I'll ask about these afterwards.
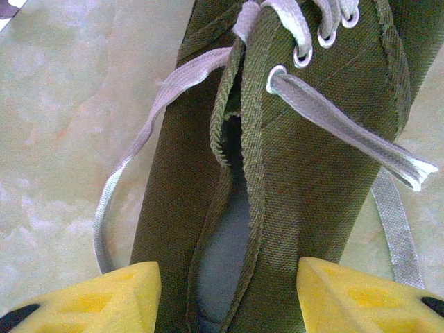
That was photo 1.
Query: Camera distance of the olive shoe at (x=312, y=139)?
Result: Roughly 0.08 metres
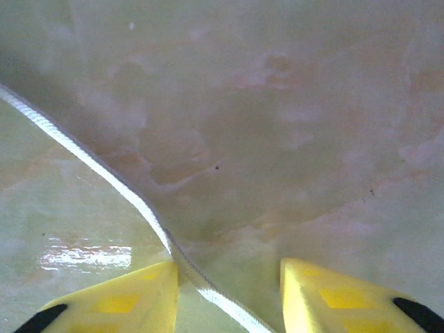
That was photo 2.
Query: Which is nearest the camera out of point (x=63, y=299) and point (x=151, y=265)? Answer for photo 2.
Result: Point (x=63, y=299)
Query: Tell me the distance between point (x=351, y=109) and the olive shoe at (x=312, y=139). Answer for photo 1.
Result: Roughly 0.02 metres
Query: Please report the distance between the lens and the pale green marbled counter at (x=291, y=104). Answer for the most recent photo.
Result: Roughly 0.08 metres
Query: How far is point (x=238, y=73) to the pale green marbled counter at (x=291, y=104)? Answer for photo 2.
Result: Roughly 0.02 metres
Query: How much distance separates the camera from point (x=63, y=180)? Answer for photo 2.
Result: Roughly 0.09 metres
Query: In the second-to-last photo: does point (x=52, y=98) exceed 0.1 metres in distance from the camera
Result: Yes
